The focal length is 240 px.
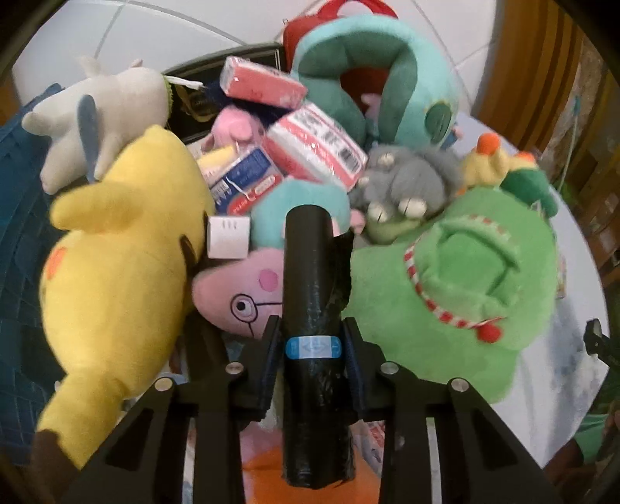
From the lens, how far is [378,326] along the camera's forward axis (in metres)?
0.136

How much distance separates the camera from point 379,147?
24.9 cm

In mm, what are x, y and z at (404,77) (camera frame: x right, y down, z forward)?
(120, -230, 215)

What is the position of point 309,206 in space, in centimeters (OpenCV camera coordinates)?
(0.0, -3.1, 13.5)

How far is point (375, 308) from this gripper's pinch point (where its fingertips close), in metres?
0.043

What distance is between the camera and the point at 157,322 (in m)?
0.130

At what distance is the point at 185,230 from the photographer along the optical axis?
162 millimetres

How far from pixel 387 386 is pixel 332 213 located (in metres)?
0.174

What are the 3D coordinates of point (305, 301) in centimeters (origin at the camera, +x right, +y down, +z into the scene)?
(-0.2, 1.9, 10.8)

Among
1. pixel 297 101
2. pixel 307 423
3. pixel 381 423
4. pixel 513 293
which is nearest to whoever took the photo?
pixel 307 423

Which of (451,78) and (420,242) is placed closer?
(420,242)

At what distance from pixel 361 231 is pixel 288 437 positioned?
22.0 centimetres

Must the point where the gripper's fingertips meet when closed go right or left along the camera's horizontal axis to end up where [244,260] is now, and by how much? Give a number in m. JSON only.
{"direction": "left", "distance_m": 0.054}

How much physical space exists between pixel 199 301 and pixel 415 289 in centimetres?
16.9

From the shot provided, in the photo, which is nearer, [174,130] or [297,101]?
[297,101]

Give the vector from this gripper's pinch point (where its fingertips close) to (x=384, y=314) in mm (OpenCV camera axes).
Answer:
(46, -3, 7)

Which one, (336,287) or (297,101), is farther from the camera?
(297,101)

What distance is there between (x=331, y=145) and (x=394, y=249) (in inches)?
5.80

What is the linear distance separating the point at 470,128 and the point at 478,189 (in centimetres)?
49.2

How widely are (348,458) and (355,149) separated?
290 millimetres

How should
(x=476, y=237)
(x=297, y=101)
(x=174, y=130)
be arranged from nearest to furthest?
(x=476, y=237)
(x=297, y=101)
(x=174, y=130)

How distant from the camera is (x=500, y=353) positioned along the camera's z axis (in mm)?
119

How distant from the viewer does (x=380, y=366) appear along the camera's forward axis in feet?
0.255

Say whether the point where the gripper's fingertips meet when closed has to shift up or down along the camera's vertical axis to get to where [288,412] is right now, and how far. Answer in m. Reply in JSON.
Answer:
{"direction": "down", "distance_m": 0.028}

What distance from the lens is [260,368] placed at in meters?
0.080

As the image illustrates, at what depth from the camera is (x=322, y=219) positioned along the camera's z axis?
0.133 m

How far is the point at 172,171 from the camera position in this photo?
14.5 centimetres
